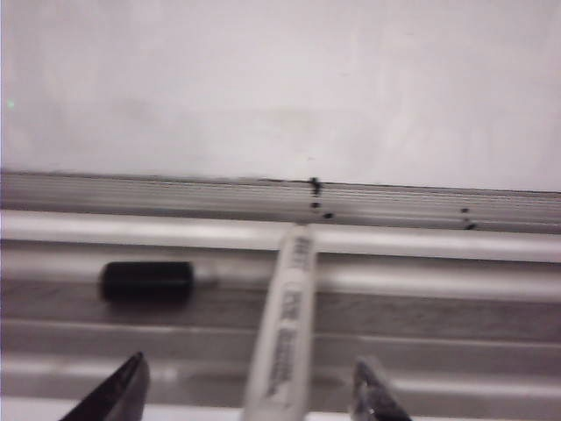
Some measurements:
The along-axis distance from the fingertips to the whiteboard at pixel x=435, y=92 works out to 8.6 cm.
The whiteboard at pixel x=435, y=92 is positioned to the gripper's right.
